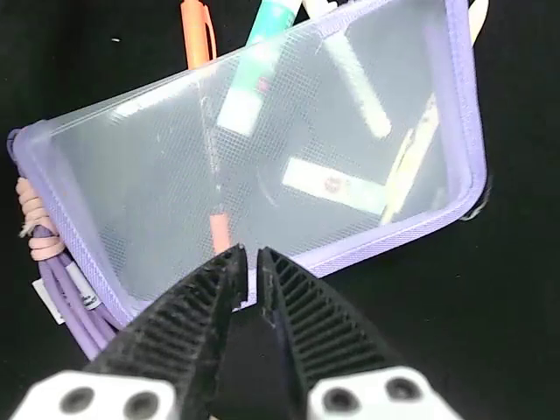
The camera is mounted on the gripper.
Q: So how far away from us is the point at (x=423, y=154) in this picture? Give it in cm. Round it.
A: The camera is 23cm from the point at (x=423, y=154).
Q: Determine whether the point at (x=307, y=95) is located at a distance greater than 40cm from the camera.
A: No
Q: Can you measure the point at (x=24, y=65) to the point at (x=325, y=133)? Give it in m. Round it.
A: It's about 0.17m.
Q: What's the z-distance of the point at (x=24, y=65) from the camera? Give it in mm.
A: Close to 214mm.
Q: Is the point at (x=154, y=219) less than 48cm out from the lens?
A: Yes
